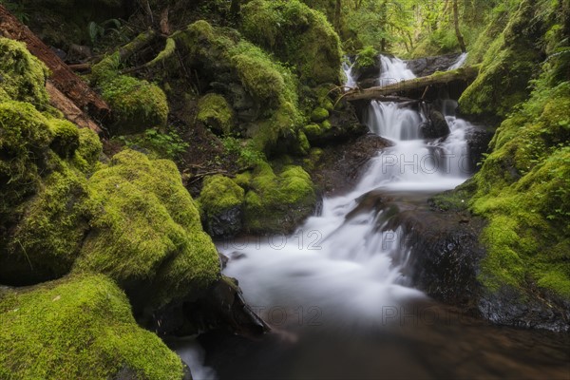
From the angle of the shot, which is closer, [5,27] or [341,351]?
[341,351]

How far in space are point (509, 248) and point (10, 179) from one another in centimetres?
517

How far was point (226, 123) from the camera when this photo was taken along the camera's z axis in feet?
27.6

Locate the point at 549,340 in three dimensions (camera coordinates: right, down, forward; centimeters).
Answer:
(273, 155, 366)

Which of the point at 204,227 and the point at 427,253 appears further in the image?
the point at 204,227

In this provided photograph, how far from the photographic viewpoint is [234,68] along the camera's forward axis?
28.7 ft

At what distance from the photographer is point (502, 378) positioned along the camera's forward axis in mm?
3219

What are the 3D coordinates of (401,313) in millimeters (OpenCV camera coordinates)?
(1501, 1587, 4578)

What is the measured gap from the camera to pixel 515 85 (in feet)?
30.1

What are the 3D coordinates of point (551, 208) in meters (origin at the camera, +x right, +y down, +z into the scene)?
(3.38, 0.23, 4.50)

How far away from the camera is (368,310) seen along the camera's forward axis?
4.84m

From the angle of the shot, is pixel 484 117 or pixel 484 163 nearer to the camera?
pixel 484 163

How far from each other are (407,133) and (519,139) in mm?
5796

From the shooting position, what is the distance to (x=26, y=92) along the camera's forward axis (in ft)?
11.6

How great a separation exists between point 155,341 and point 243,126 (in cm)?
680

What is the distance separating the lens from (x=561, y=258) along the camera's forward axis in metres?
4.19

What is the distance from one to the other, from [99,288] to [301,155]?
24.4 ft

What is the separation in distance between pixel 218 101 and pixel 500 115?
737 centimetres

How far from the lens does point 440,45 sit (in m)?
18.8

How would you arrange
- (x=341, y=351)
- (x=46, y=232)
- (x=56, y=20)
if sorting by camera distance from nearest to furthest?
(x=46, y=232) → (x=341, y=351) → (x=56, y=20)

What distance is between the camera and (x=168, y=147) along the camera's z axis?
7012mm

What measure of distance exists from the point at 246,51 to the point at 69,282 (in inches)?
311

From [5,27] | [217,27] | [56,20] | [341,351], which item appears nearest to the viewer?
[341,351]
